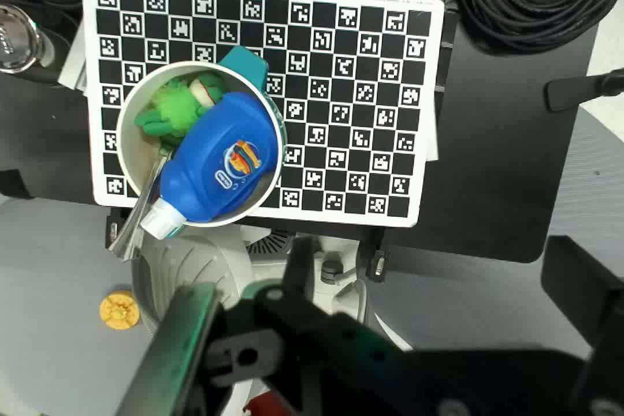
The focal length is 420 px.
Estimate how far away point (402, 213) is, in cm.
43.2
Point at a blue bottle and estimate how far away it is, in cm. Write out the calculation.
Location: (226, 155)
Endpoints: (152, 234), (267, 112)
Size in pixels = √((267 - 152)² + (234 - 112)²) = 168 px
True size ≈ 13.2 cm
Distance = focal length × true size / size in pixels = 420 × 13.2 / 168 = 33.0 cm
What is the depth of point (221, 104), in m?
0.340
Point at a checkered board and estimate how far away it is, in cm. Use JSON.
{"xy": [349, 51], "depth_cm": 39.7}
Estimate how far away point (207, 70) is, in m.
0.362
